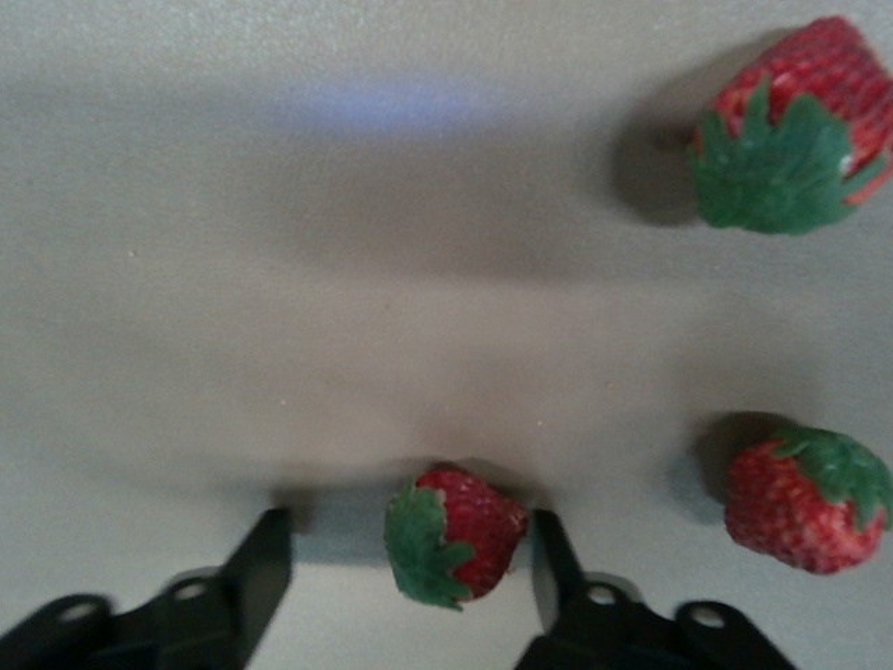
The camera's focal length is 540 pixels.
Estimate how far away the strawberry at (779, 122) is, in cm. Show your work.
Real span: about 2.9 cm
Opposite edges: (741, 71), (848, 213)
Span in pixels = sqrt((848 - 741)^2 + (213 - 71)^2) = 178 px
Depth = focal length * real span / span in pixels = 540 * 2.9 / 178 = 8.8 cm
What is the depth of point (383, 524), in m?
0.149
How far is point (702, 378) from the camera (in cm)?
13.0
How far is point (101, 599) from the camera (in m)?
0.109
